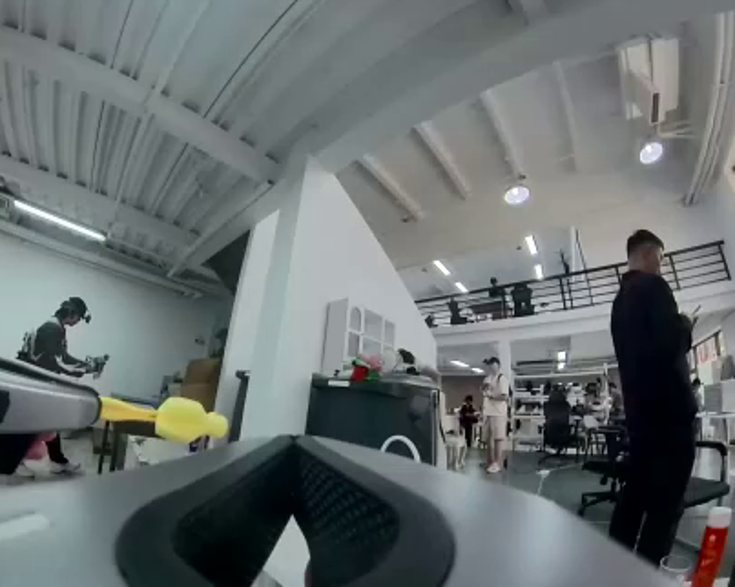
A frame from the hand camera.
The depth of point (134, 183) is 2.02 m.
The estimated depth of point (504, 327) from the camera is 5.75 m.
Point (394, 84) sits 1.33 m from the camera.
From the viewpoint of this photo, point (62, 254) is 2.51 m away.
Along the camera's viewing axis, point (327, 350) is 2.59 m out.
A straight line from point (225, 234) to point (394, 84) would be 2.10 m long.
